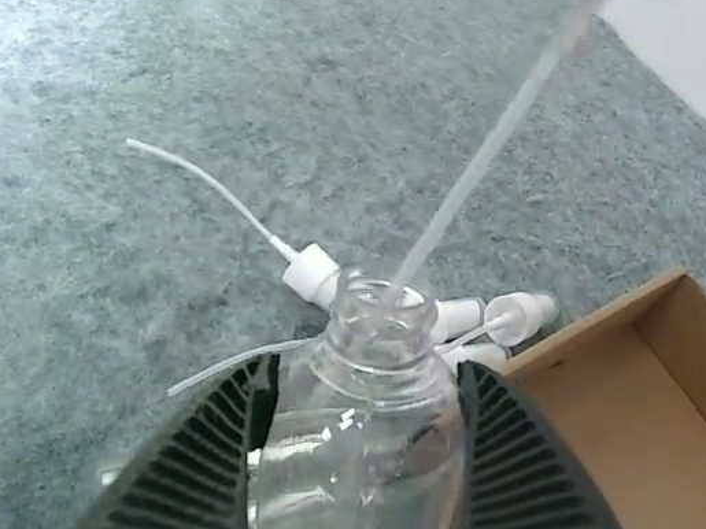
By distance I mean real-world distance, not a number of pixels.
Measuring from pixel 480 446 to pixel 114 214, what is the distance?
253mm

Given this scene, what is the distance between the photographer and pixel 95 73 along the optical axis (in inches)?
13.92

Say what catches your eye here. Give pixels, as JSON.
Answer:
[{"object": "upright clear bottle", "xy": [368, 452]}]

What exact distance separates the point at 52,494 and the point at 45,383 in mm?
44

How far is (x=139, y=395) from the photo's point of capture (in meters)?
0.262

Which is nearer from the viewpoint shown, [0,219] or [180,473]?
[180,473]

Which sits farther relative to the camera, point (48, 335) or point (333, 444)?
point (48, 335)

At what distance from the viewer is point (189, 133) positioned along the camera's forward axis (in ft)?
1.136

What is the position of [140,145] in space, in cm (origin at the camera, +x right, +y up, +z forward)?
(-11.1, 6.2, 33.4)

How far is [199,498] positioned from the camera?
0.301 feet

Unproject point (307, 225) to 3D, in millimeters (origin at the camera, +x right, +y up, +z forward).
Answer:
(-24, 21, 330)

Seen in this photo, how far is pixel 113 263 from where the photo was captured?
0.961 feet

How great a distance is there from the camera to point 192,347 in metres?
0.277

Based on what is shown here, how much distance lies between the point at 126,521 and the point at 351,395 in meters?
0.056

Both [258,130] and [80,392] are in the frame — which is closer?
[80,392]

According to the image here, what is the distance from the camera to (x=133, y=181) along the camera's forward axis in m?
0.324

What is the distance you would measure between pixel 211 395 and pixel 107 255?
205mm

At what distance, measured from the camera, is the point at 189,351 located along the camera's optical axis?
0.906 feet
